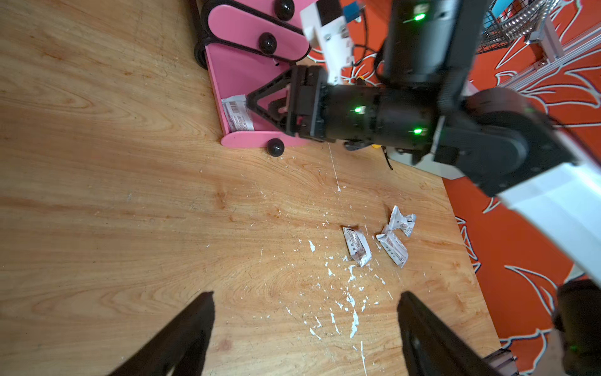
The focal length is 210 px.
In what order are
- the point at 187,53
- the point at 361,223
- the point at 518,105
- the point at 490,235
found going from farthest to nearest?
the point at 490,235 > the point at 361,223 > the point at 187,53 > the point at 518,105

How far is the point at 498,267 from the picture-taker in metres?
0.658

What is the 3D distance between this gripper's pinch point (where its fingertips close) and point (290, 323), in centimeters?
24.0

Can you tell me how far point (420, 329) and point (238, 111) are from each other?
0.352m

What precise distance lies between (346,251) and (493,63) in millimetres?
757

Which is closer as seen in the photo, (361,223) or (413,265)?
(361,223)

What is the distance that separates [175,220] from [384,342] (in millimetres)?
391

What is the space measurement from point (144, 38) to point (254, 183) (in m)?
0.272

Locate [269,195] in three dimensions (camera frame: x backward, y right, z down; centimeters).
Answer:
(-34.9, -5.6, 2.1)

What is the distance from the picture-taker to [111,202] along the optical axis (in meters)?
0.234

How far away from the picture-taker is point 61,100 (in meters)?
0.241

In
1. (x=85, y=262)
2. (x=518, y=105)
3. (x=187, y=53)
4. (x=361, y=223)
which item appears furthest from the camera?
(x=361, y=223)

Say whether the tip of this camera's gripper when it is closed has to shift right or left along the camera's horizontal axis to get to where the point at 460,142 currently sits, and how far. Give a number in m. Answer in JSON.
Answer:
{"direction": "right", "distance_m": 0.128}

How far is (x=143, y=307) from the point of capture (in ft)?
0.714

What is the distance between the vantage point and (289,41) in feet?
1.235

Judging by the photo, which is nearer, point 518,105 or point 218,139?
point 518,105

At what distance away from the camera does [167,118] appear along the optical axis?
0.302 metres

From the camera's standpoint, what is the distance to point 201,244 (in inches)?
10.54

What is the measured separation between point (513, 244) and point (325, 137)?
77.1cm

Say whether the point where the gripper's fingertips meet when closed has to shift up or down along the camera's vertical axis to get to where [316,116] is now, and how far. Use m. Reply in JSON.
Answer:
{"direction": "up", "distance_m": 0.114}

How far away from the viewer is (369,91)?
207mm

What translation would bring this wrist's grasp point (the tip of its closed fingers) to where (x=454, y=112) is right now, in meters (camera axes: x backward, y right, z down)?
(-0.076, 0.123, -0.104)

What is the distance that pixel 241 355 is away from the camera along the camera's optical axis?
9.81 inches

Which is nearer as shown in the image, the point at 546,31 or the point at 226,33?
the point at 226,33

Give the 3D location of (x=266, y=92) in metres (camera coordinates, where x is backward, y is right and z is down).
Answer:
(-0.258, -0.045, -0.104)

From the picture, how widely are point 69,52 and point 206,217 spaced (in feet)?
0.843

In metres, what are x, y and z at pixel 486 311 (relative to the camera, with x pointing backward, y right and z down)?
(-0.608, 0.531, 0.352)
